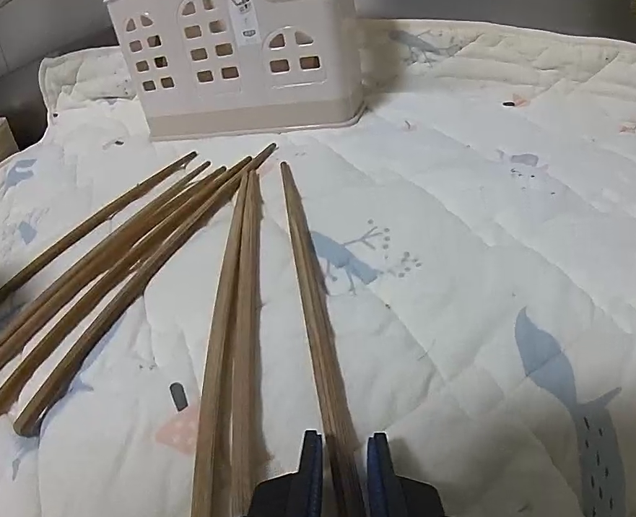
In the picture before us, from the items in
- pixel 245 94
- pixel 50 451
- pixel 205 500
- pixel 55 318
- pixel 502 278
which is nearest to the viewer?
pixel 205 500

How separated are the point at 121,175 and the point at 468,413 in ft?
1.017

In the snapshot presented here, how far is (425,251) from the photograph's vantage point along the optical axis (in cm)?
19.6

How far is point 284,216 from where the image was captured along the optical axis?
23.6 centimetres

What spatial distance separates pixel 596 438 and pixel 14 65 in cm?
74.4

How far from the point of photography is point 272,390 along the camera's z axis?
149 mm

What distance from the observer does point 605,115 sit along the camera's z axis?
1.006ft

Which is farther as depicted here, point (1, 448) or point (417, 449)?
point (1, 448)

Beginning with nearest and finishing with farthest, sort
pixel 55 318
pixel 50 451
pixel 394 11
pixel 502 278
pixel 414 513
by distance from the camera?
pixel 414 513 < pixel 50 451 < pixel 502 278 < pixel 55 318 < pixel 394 11

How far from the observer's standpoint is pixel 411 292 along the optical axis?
0.177m

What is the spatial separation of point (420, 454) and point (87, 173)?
0.356m

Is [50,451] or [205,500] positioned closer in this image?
[205,500]

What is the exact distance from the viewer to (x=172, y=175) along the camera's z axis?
12.15 inches

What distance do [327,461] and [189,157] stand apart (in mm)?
259

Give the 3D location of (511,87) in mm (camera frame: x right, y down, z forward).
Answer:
(163, -155, 342)

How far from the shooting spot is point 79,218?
0.289m

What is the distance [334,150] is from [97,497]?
9.56 inches

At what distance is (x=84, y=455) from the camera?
0.137 m

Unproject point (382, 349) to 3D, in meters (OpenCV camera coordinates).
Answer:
(0.023, 0.032, 0.156)

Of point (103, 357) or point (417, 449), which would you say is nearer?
point (417, 449)

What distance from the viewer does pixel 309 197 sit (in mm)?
247

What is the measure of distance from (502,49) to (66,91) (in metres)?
0.479

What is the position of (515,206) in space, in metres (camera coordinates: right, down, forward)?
(0.102, -0.030, 0.217)
